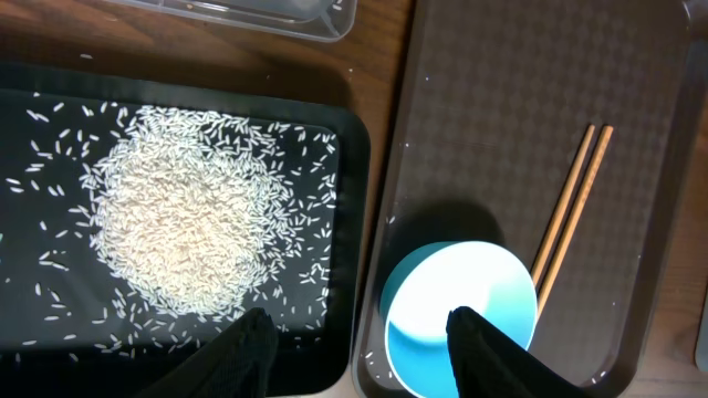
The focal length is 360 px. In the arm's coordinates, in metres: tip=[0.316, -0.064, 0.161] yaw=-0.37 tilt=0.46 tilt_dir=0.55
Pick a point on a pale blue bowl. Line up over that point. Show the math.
Pale blue bowl: pixel (466, 274)
Where the gripper would land: (286, 225)
Error right in the image ≈ 0.141 m
Error up in the image ≈ -0.044 m
Image right, in the arm's axes = (cos(yaw), sin(yaw)) = (cos(-0.37), sin(-0.37)) = (0.932, -0.362)
Image up, in the arm's axes = (-sin(yaw), cos(yaw)) = (0.362, 0.932)
Move = error right × image right + error up × image up = 0.141 × (0.932, -0.362) + (-0.044) × (0.362, 0.932) = (0.115, -0.092) m
Goal = tip + move = (0.316, -0.064) + (0.115, -0.092) = (0.431, -0.156) m
Distance to move = √(0.115² + (-0.092)²) = 0.147 m
Already lined up (within 0.02 m)? 0.147 ≥ 0.02, so no
